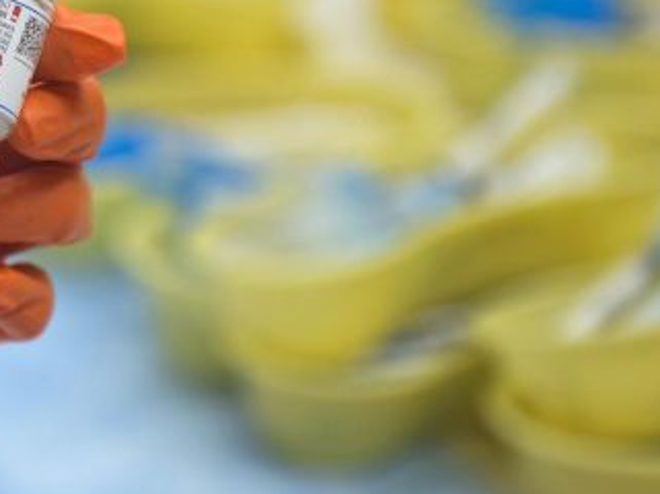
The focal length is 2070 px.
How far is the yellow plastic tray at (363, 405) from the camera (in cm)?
154.1
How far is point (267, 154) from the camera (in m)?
1.92
